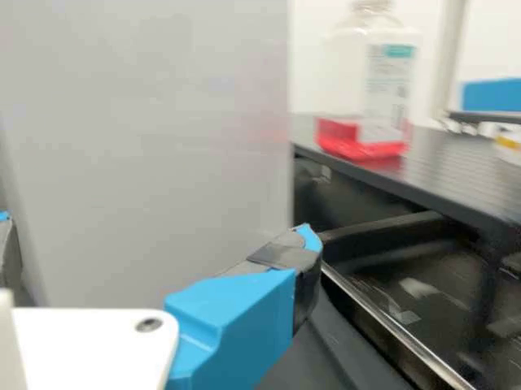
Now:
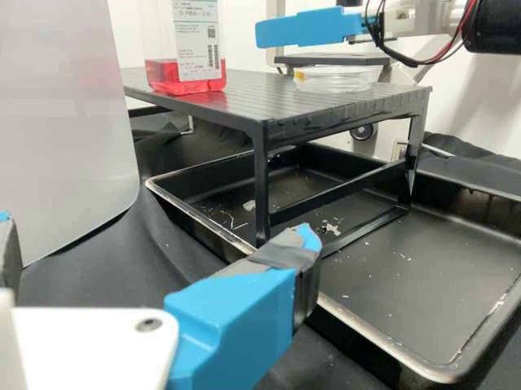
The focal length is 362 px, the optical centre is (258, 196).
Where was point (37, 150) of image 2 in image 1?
[206, 204]
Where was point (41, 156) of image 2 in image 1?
[209, 209]
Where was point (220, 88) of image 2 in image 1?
[398, 152]
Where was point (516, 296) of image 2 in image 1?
out of view
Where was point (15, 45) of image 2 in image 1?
[207, 103]
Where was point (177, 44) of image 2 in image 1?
[363, 103]
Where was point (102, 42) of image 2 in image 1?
[280, 99]
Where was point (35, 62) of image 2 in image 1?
[221, 119]
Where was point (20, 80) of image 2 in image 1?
[206, 136]
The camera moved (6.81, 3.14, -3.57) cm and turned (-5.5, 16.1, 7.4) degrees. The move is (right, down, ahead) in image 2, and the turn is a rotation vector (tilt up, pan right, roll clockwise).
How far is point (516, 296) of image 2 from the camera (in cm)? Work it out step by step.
Same point in image 1: out of view, so can't triangulate
Depth by eye ≈ 25.1 cm
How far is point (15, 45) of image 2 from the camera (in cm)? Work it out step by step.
Same point in image 1: (207, 103)
Lens distortion: too large to triangulate
Depth by eye ≈ 31.9 cm
